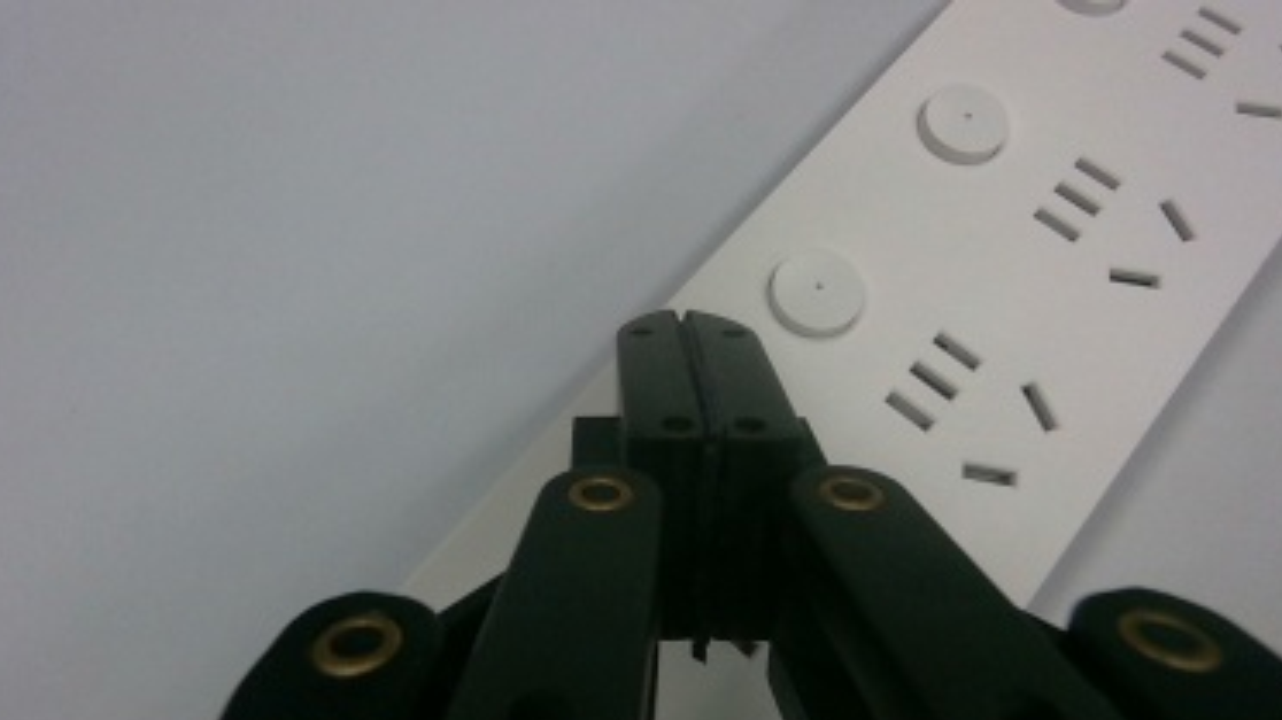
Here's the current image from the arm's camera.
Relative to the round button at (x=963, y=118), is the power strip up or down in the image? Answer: down
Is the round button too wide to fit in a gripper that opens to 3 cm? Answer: no
